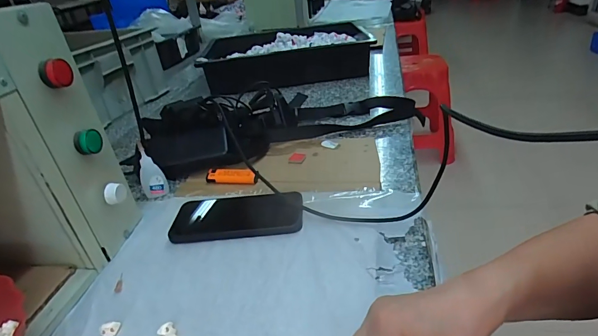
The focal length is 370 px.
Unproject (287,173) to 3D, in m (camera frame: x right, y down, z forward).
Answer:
(-0.017, 0.008, 0.577)

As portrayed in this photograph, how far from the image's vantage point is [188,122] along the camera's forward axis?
2.193ft

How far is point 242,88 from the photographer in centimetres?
95.3

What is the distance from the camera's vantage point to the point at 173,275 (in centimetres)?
41.7

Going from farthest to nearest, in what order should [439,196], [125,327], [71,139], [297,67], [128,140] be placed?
[439,196]
[297,67]
[128,140]
[71,139]
[125,327]

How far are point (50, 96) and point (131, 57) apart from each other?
598mm

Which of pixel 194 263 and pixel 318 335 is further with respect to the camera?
pixel 194 263

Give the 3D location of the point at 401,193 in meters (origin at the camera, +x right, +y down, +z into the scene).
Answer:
(0.140, 0.034, 0.498)

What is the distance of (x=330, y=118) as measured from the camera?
29.57 inches

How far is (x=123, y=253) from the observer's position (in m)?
0.464

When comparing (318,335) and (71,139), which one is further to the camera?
(71,139)

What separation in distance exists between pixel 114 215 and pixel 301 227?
233mm

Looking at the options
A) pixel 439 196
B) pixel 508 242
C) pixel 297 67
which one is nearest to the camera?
pixel 297 67

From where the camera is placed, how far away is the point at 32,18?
0.369 meters

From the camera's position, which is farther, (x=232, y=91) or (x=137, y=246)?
(x=232, y=91)

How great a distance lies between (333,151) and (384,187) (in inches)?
5.23

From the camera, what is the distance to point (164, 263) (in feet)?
1.435

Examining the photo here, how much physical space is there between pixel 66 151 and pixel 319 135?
1.330 ft

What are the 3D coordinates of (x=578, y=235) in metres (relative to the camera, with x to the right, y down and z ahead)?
(0.248, 0.060, 0.319)

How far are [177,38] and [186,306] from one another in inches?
46.57

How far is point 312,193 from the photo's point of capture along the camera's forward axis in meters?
0.515

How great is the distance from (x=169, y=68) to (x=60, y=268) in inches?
39.63

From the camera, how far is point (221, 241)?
44.8cm
